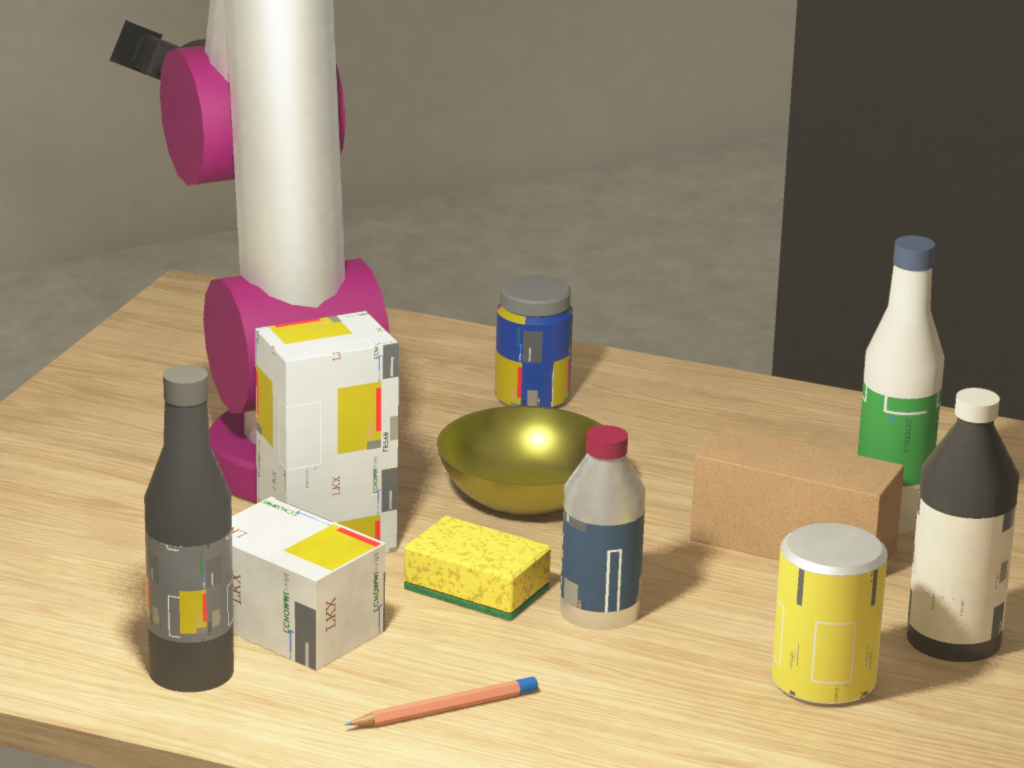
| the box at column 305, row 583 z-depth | 215 centimeters. |
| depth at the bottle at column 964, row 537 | 216 centimeters. |
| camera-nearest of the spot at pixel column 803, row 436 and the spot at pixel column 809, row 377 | The spot at pixel column 803, row 436. |
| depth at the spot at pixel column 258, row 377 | 229 centimeters. |
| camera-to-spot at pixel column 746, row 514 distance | 234 centimeters. |
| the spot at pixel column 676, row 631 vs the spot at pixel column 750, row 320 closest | The spot at pixel column 676, row 631. |
